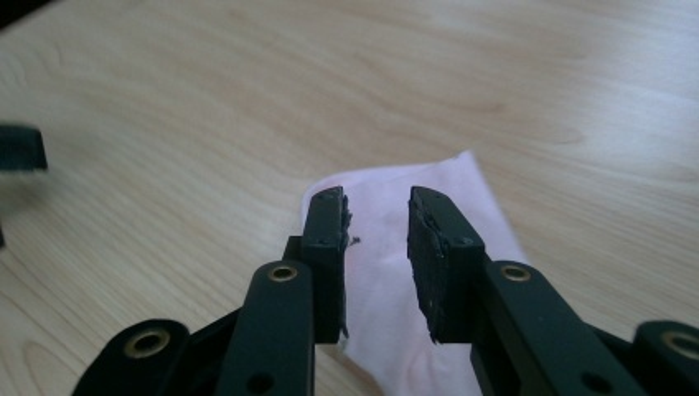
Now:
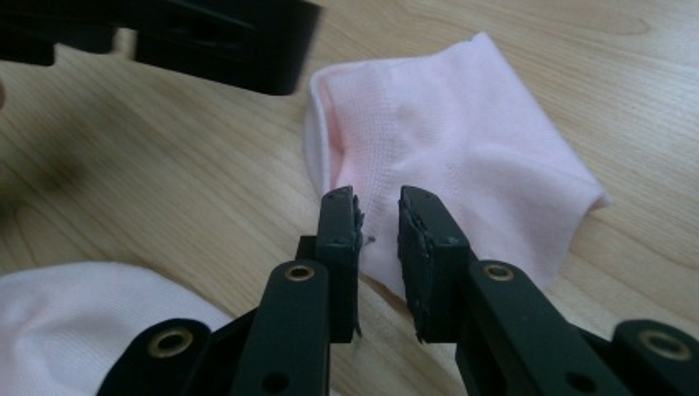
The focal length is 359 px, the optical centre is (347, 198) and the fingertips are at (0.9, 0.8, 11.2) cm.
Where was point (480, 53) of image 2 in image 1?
[462, 171]
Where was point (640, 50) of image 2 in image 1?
[577, 158]
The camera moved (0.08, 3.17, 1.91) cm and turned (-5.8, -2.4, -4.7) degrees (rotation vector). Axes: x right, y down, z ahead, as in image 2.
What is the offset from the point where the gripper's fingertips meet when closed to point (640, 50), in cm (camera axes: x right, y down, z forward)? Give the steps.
In image 1: (577, 158)
Lens distortion: small
With the camera's turn undone = (577, 158) rotated by (5.8, 2.4, 4.7) degrees = (606, 140)
Parallax in y = 140 - 50 = 90 px
Pixels from centre = 140 - 198 = -58 px
Depth = (focal length × move down - pixels from centre × move ahead) / parallax = (359 × 3.17 - (-58) × 1.91) / 90 = (1138.03 - (-110.78)) / 90 = 1248.81 / 90 = 13.9 cm
Right of the camera = (x - centre x) × depth / focal length = (640 - 347) × 13.9 / 359 = 11.3 cm
Down from the camera = (y - centre y) × depth / focal length = (50 - 198) × 13.9 / 359 = -5.7 cm
From the fingertips = (right, down, depth) - fingertips = (11.3, -5.7, 13.9) - (0.9, 0.8, 11.2) = (10.4, -6.5, 2.7) cm
Between the fingers? no
